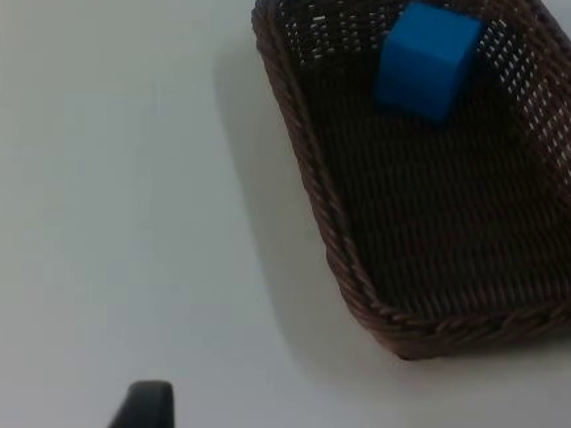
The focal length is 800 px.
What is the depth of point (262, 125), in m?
0.57
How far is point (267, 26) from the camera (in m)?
0.53
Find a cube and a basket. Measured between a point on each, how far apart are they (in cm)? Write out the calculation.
Cube: at (428, 59), depth ≈ 51.3 cm
Basket: at (296, 148), depth ≈ 46.7 cm
Gap in the image plane ≈ 10.7 cm
Depth gap = 51.3 - 46.7 = 4.6 cm
Distance = sqrt(gap in the image plane^2 + depth gap^2) = sqrt(10.7^2 + 4.6^2) = 11.6 cm
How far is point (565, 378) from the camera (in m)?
0.44
